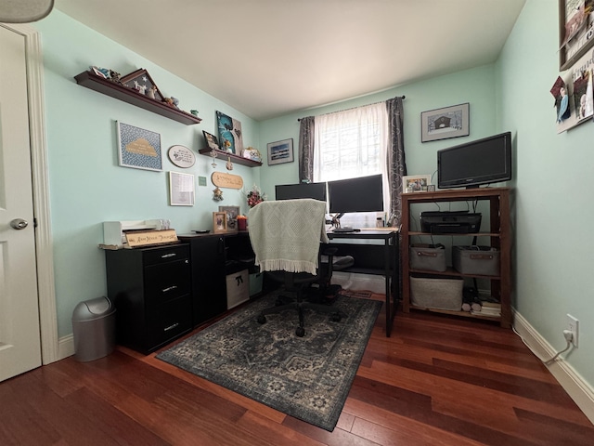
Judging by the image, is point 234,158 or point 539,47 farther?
point 234,158

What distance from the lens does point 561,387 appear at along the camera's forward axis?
1.09 meters

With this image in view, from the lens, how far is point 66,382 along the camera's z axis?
1.24 m

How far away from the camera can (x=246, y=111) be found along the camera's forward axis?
293 cm

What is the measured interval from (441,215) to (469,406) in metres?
1.36

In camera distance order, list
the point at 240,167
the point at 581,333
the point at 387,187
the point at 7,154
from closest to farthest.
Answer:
the point at 581,333, the point at 7,154, the point at 387,187, the point at 240,167

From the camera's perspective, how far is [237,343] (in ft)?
5.20

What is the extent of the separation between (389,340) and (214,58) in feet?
8.88

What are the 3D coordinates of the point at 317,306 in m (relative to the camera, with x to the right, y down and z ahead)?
(0.18, 0.70, 1.86)

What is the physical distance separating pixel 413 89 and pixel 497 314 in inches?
90.2

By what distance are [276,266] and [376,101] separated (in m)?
2.22

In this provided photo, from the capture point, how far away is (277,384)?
118 centimetres

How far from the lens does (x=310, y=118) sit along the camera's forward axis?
112 inches

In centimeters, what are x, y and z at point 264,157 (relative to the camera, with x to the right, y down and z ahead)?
(-48, -96, 323)

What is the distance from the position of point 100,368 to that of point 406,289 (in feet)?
7.66

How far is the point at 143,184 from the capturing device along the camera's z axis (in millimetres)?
1893

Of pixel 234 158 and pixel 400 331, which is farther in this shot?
pixel 234 158

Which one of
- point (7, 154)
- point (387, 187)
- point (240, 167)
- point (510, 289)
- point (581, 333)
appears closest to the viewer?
point (581, 333)

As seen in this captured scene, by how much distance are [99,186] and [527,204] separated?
3.08 meters

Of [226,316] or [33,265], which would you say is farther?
[226,316]

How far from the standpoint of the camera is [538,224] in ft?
4.60

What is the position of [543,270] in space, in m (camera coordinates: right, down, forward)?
(1.52, 0.29, 1.36)

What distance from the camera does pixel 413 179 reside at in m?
2.29
